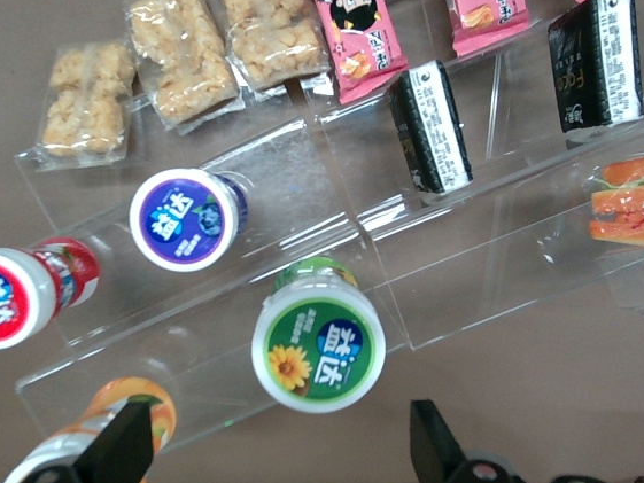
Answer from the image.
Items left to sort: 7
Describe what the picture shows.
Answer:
Small packaged snacks and round-lidded containers sit on and around a clear tiered plastic stand, with black gripper fingers at the bottom edge.
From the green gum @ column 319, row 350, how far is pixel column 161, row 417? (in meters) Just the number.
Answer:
0.127
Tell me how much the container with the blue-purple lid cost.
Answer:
I can't tell its price from the photo.
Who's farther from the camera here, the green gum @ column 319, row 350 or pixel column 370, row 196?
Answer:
pixel column 370, row 196
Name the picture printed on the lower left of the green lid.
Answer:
a yellow sunflower
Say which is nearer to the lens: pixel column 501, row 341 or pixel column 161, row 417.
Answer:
pixel column 161, row 417
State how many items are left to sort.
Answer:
There are 7 items left to sort.
